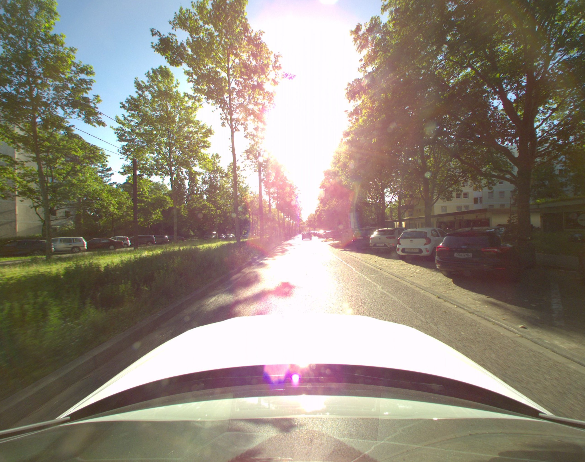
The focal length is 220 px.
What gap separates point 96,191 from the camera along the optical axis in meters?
28.2

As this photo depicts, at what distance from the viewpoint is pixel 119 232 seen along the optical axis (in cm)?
4245

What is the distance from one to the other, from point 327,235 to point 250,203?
30940mm

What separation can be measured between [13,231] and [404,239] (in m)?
51.2

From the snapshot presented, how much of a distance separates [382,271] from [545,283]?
13.5 ft

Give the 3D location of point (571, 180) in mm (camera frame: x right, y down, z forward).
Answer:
(41327, -7328, 31734)

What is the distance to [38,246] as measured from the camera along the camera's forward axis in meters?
19.7

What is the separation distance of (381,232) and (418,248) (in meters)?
3.65

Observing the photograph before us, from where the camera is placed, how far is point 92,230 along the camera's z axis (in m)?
38.9

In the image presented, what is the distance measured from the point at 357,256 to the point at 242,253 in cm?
661

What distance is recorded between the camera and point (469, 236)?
7302 mm

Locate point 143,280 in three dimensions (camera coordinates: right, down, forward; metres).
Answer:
(-3.44, 1.14, 5.18)

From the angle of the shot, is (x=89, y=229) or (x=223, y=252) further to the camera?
(x=89, y=229)

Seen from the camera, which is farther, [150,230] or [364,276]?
[150,230]

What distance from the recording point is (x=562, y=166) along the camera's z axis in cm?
2044

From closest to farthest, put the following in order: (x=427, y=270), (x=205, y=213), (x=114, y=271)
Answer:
1. (x=114, y=271)
2. (x=427, y=270)
3. (x=205, y=213)

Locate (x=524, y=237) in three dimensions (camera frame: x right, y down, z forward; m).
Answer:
(7.52, 0.22, 6.99)

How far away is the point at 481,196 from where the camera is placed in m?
46.6

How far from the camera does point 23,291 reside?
3.48 m

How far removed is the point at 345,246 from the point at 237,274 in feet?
47.2

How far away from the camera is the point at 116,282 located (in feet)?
17.3

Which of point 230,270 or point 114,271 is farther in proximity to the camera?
point 230,270

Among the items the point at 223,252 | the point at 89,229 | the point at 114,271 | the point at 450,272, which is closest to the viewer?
the point at 114,271
